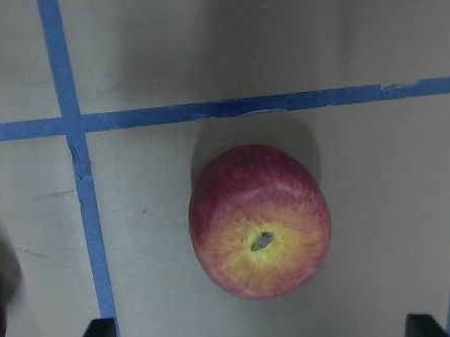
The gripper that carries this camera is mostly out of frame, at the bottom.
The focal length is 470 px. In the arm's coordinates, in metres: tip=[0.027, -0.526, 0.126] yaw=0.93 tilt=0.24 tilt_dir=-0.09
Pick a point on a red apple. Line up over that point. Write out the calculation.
Red apple: at (260, 227)
Where the gripper would land: (230, 235)
Offset right in the picture ~ 0.015 m
Offset up in the picture ~ 0.003 m
Picture right, in the arm's axes = (cos(yaw), sin(yaw)) = (cos(0.93), sin(0.93)) = (0.598, 0.802)
Picture up, in the arm's axes = (-sin(yaw), cos(yaw)) = (-0.802, 0.598)
Move = offset right * picture right + offset up * picture up = 0.015 * (0.598, 0.802) + 0.003 * (-0.802, 0.598) = (0.007, 0.014) m
Goal = tip + move = (0.027, -0.526) + (0.007, 0.014) = (0.034, -0.512) m
Distance to move = sqrt(0.007**2 + 0.014**2) = 0.016 m
Lined up to begin with (within 0.02 m)? 0.016 < 0.02, so yes
